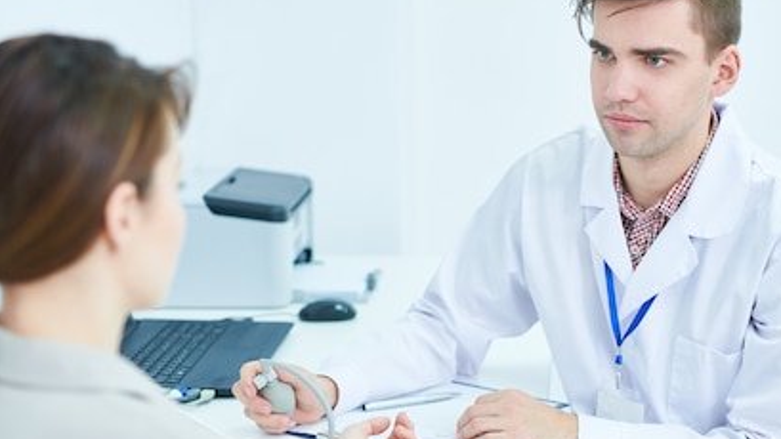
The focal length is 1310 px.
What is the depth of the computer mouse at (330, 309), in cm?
221.5
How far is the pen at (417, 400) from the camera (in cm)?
182.6
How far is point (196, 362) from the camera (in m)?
1.999
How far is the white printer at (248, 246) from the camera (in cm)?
226.6
